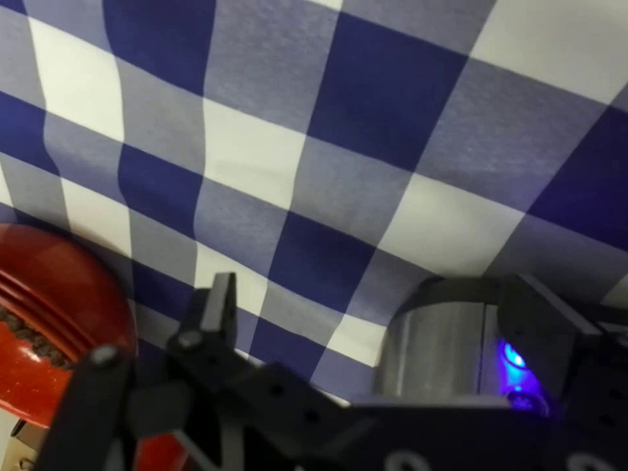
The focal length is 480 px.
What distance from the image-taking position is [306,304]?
249 mm

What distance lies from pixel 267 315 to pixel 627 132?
0.183 metres

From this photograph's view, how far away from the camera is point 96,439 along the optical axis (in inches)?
3.21

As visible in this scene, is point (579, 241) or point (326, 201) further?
point (326, 201)

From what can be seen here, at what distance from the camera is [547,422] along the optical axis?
0.095 m

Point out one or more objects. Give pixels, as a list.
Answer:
- round button [513, 356]

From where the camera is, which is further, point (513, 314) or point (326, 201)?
point (326, 201)

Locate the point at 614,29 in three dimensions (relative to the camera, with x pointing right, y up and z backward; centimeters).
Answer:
(7.8, 5.4, -13.3)

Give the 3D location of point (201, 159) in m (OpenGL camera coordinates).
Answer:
(-0.049, 0.033, -0.207)

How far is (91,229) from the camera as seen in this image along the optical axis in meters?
0.268

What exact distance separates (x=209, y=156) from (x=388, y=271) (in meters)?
0.093

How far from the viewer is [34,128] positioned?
0.228 m

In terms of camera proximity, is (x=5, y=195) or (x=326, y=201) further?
(x=5, y=195)

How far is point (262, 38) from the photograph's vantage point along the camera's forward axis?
0.162 m

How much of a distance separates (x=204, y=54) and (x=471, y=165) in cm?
10.3

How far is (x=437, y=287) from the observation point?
20.3 cm

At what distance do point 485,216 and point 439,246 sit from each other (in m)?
0.023

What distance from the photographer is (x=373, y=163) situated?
0.182 metres
